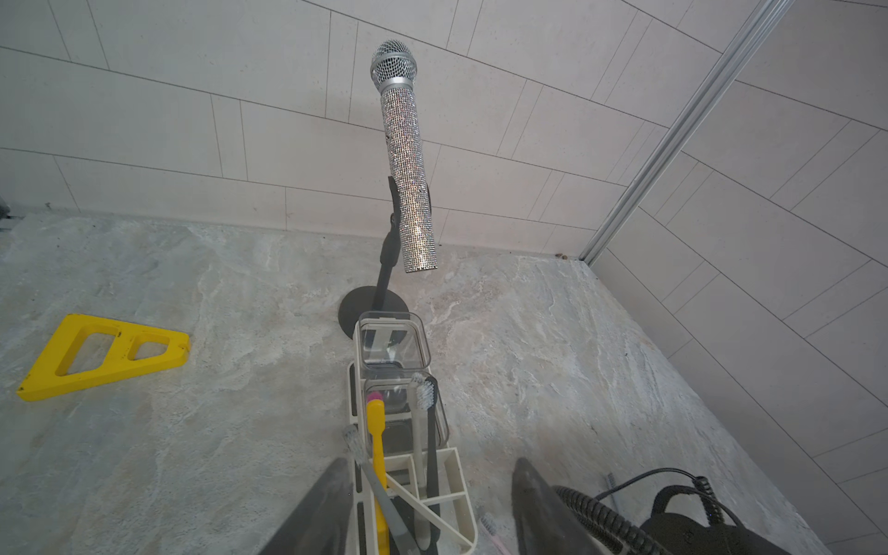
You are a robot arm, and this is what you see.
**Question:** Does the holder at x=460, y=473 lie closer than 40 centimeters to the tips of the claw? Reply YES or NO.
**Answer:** YES

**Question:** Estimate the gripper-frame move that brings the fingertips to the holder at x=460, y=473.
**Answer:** right by 2.5 centimeters, down by 15.6 centimeters, forward by 10.4 centimeters

